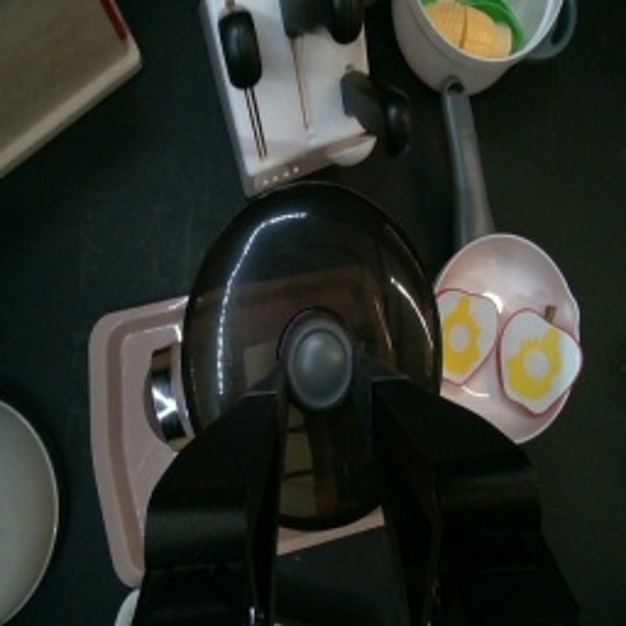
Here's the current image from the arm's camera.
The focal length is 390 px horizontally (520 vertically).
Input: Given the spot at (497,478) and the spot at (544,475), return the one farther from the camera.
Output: spot at (544,475)
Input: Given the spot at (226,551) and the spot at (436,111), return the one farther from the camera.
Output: spot at (436,111)
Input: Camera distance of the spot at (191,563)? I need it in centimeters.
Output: 7.0
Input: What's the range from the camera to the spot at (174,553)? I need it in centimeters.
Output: 6.9
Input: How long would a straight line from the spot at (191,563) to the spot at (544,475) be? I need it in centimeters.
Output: 35.5
